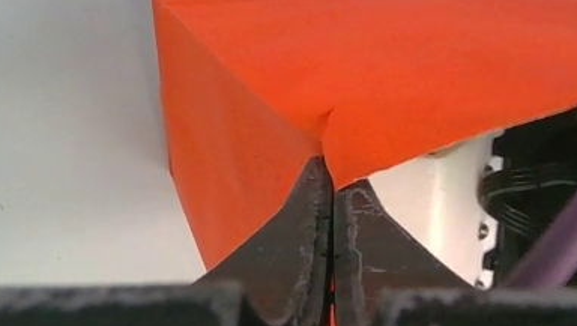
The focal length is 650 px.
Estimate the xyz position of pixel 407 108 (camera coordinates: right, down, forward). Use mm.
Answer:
(31, -14, 162)

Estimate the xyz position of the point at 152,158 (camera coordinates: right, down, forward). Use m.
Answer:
(-0.080, -0.004, 0.393)

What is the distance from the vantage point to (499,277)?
0.214 meters

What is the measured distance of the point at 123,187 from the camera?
387 mm

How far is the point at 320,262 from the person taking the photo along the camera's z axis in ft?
0.302

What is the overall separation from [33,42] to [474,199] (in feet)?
0.945

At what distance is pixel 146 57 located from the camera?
0.401 metres

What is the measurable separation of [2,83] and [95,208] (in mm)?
89

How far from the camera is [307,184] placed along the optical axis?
0.411ft

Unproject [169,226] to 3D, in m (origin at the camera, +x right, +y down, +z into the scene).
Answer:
(-0.069, 0.036, 0.391)

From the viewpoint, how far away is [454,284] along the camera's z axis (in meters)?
0.077

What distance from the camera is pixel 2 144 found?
0.374 m

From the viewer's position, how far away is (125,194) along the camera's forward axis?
38.7 centimetres

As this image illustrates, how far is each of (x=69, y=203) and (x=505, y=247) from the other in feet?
0.837

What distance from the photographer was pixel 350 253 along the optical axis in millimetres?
92

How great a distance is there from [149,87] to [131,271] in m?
0.108
